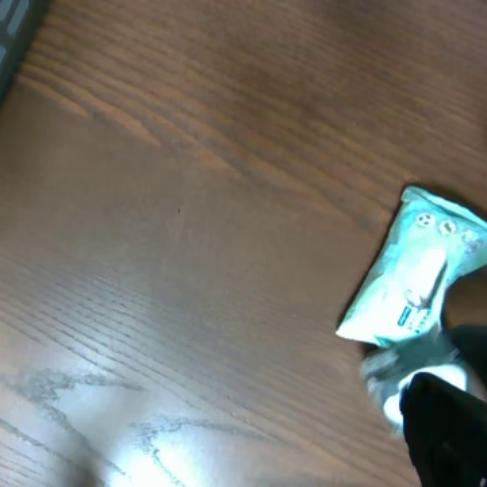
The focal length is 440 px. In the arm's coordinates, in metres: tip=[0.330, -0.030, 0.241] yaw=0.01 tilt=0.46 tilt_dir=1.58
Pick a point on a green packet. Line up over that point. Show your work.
Green packet: at (443, 244)
Where the gripper would land: (184, 290)
Gap right in the image ≈ 0.182 m
Gap up in the image ≈ 0.037 m
Image right, in the arm's axes = (cos(yaw), sin(yaw)) = (cos(0.01), sin(0.01)) = (1.000, 0.010)
Image up, in the arm's axes = (-sin(yaw), cos(yaw)) = (-0.010, 1.000)
Move = gap right * image right + gap up * image up = 0.182 * (1.000, 0.010) + 0.037 * (-0.010, 1.000) = (0.182, 0.039) m
New position = tip + move = (0.330, -0.030) + (0.182, 0.039) = (0.512, 0.009) m
Distance to move = sqrt(0.182^2 + 0.039^2) = 0.186 m
Already lined up (within 0.02 m)? 0.186 >= 0.02, so no
